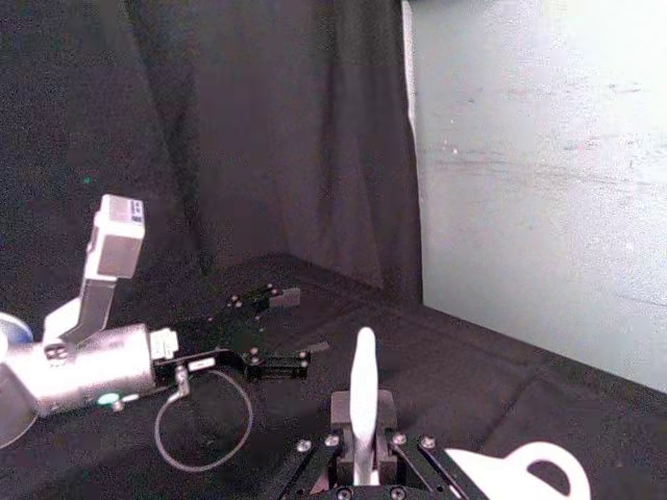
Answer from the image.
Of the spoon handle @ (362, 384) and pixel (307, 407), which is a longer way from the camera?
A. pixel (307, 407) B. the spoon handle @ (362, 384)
A.
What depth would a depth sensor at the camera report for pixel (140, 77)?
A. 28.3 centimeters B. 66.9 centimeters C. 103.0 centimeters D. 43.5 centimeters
B.
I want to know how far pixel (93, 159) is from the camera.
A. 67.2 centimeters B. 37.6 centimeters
A.
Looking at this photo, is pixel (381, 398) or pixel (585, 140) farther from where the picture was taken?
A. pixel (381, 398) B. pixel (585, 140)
B.
